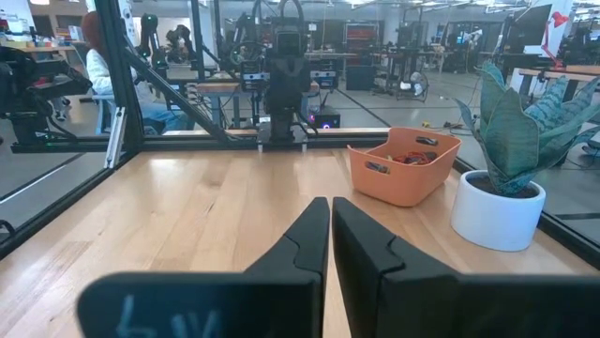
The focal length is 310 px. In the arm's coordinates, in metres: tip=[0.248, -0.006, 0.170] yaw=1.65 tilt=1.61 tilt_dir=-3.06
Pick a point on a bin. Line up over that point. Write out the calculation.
Bin: pixel (403, 178)
Going straight down, the gripper lands: below the picture
Gap right in the picture ≈ 0.149 m
Gap up in the picture ≈ 0.339 m
Picture right, in the arm's axes = (cos(yaw), sin(yaw)) = (cos(1.65), sin(1.65)) = (-0.079, 0.997)
Picture up, in the arm's axes = (-sin(yaw), cos(yaw)) = (-0.997, -0.079)
Move = gap right × picture right + gap up × picture up = 0.149 × (-0.079, 0.997) + 0.339 × (-0.997, -0.079) = (-0.350, 0.122) m
Goal = tip + move = (0.248, -0.006) + (-0.350, 0.122) = (-0.102, 0.116) m
Length of the move = √((-0.350)² + 0.122²) = 0.371 m
Already lined up (within 0.02 m)? 0.371 ≥ 0.02, so no
